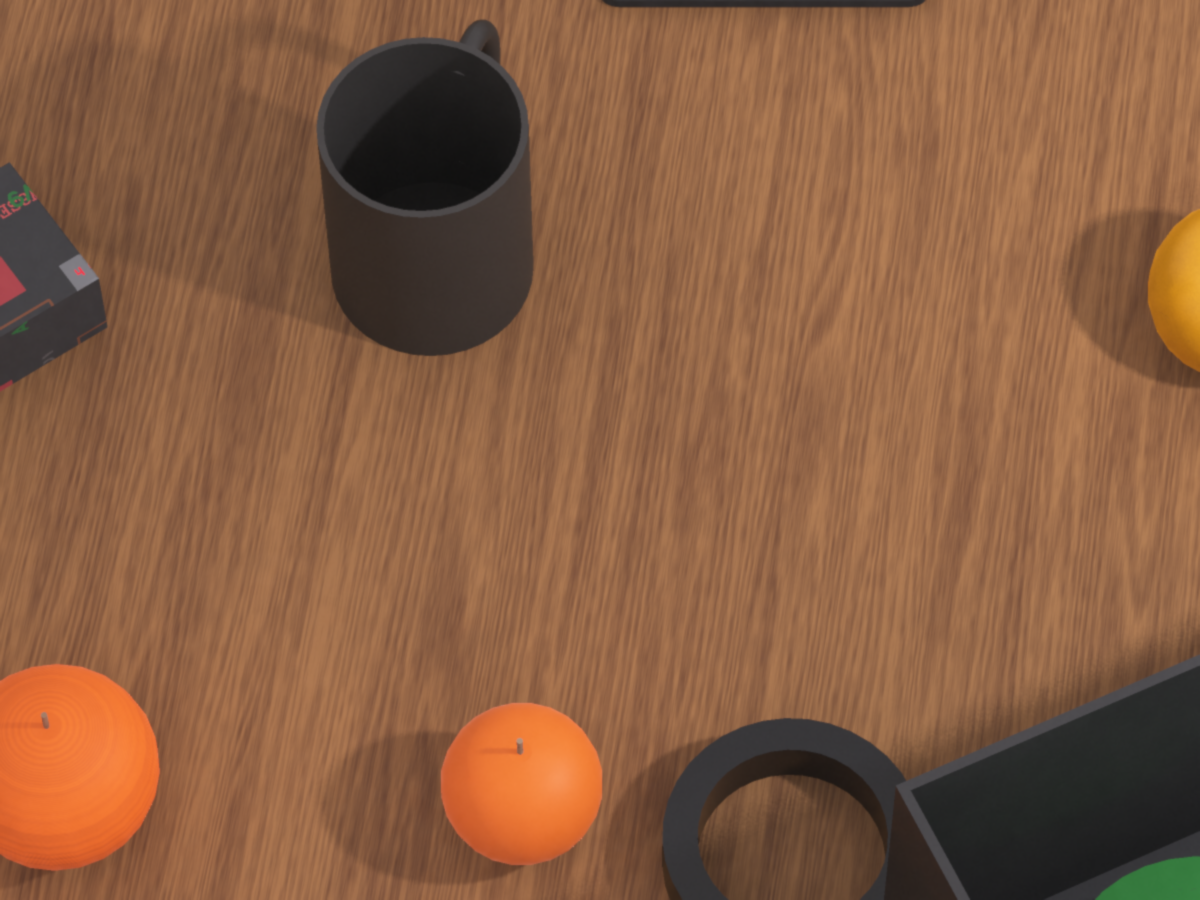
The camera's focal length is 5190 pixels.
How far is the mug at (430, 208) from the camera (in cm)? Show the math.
Physical span ≈ 14.1 cm
Edge pixels: (413, 38), (445, 354)
Apparent span = √((445 - 413)² + (354 - 38)²) = 318 px
Distance = focal length × physical span / apparent span = 5190 × 14.1 / 318 = 230.1 cm
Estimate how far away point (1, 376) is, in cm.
218.7
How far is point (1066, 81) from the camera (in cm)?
226.8
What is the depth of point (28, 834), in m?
2.039
